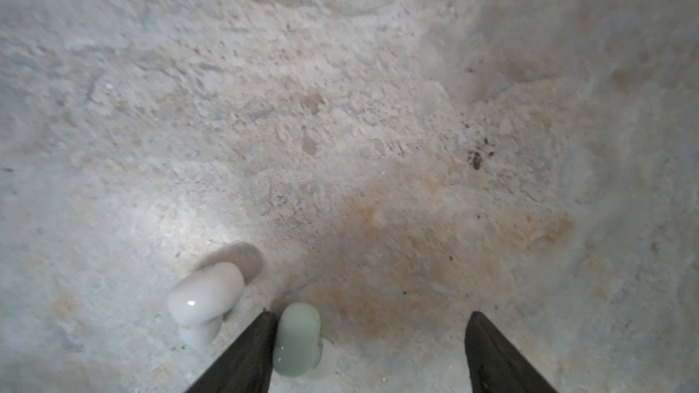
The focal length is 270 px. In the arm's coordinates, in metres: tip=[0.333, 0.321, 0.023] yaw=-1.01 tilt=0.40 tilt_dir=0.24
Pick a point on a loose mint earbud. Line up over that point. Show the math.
Loose mint earbud: at (297, 339)
Where the gripper would land: (367, 313)
Error right in the image: about -0.025 m
Error up in the image: about 0.000 m
Image right, in the arm's axes = (cos(yaw), sin(yaw)) = (cos(-1.01), sin(-1.01)) = (0.532, -0.847)
Image up, in the arm's axes = (-sin(yaw), cos(yaw)) = (0.847, 0.532)
Move = error right * image right + error up * image up = -0.025 * (0.532, -0.847) + 0.000 * (0.847, 0.532) = (-0.013, 0.021) m
Target = tip + move = (0.333, 0.321) + (-0.013, 0.021) = (0.320, 0.342) m
Distance to move = sqrt((-0.013)^2 + 0.021^2) = 0.025 m
Lined up before the move (within 0.02 m)? 0.025 >= 0.02, so no
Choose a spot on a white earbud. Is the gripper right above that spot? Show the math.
White earbud: at (204, 300)
Where the gripper would land: (367, 313)
Error right in the image: about -0.051 m
Error up in the image: about 0.014 m
Image right, in the arm's axes = (cos(yaw), sin(yaw)) = (cos(-1.01), sin(-1.01)) = (0.532, -0.847)
Image up, in the arm's axes = (-sin(yaw), cos(yaw)) = (0.847, 0.532)
Move = error right * image right + error up * image up = -0.051 * (0.532, -0.847) + 0.014 * (0.847, 0.532) = (-0.015, 0.051) m
Target = tip + move = (0.333, 0.321) + (-0.015, 0.051) = (0.318, 0.372) m
Distance to move = sqrt((-0.015)^2 + 0.051^2) = 0.053 m
Lined up (within 0.02 m)? 0.053 >= 0.02, so no
